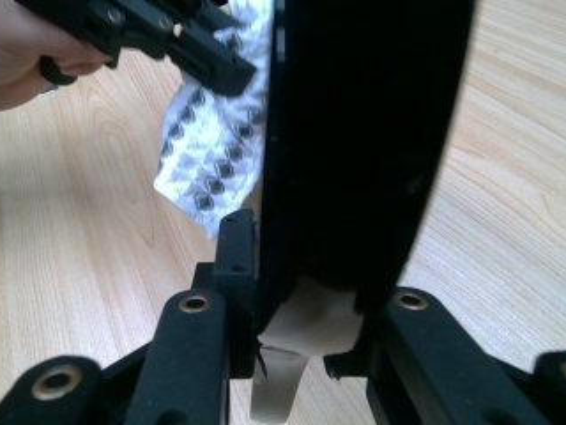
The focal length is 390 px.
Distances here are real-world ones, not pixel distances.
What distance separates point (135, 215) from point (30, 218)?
9.3cm

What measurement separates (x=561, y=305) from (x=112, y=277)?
26.1 centimetres

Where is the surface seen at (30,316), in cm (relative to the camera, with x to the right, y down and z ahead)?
(-16.5, 6.8, 23.7)

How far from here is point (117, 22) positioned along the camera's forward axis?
162mm

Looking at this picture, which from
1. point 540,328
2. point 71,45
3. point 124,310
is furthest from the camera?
point 124,310

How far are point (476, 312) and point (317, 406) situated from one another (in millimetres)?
97

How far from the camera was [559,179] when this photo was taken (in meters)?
0.261

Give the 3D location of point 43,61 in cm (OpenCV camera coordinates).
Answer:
(-14.2, -9.0, 21.5)

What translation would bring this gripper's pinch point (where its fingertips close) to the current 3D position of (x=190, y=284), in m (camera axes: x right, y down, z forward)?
(-0.058, 0.039, 0.127)

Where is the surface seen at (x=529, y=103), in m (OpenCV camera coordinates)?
(0.187, -0.083, 0.310)

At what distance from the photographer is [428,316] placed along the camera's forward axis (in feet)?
0.233

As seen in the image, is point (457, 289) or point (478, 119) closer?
point (457, 289)

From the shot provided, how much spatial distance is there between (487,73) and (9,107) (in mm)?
369

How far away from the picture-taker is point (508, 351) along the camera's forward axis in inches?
7.81

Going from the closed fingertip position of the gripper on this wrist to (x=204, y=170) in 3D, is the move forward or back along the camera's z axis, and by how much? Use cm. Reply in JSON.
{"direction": "forward", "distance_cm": 7.9}

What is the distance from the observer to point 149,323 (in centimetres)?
22.5

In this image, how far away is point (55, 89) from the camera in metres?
0.416

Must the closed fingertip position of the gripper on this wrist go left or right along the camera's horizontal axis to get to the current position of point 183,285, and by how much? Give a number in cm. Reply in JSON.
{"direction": "left", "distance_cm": 6.2}

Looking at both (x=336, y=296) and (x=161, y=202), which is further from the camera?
(x=161, y=202)

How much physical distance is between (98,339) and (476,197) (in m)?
0.253

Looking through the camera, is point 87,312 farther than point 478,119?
No

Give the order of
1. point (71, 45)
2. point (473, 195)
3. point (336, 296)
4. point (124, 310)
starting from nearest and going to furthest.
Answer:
point (336, 296)
point (71, 45)
point (124, 310)
point (473, 195)

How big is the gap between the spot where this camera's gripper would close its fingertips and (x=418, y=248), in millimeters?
153

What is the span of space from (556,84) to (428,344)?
343 mm

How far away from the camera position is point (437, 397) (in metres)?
0.054

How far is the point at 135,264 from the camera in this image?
0.254 metres

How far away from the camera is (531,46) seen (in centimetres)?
35.7
